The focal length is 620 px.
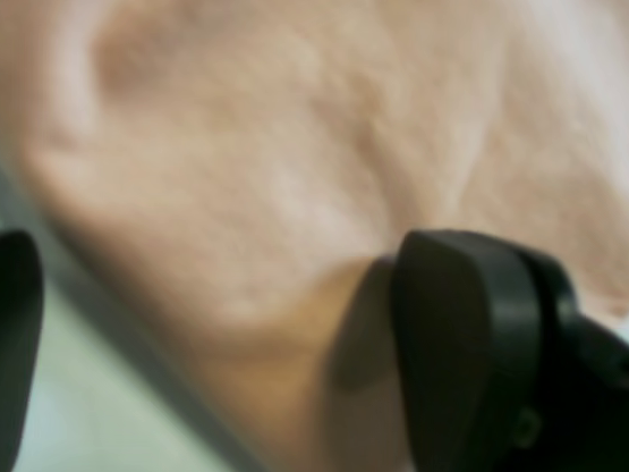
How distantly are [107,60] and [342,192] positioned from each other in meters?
0.051

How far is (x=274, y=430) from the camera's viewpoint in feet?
0.365

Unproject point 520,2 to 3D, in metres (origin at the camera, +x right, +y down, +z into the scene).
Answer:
(0.042, -0.048, 0.142)

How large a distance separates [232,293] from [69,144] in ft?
0.130

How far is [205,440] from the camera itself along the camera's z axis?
11.9 centimetres

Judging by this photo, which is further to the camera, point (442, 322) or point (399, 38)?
point (399, 38)

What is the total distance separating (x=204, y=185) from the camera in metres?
0.115

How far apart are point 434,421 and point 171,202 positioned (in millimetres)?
59

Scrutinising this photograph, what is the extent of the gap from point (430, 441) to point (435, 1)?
0.300 ft

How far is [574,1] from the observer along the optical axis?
0.149m

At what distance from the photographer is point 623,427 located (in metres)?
0.070

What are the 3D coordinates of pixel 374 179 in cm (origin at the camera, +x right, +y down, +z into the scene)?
(1.1, -1.1, 12.7)

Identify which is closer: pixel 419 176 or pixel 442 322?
pixel 442 322

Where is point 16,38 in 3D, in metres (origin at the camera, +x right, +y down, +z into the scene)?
(-0.053, -0.035, 0.108)

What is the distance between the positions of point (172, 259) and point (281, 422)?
1.42 inches

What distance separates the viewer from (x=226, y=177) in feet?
0.384

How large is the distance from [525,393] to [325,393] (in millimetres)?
45

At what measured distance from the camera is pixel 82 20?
11.3cm

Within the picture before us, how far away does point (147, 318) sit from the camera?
0.360 feet

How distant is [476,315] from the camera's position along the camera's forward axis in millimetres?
78

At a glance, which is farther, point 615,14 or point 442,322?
point 615,14
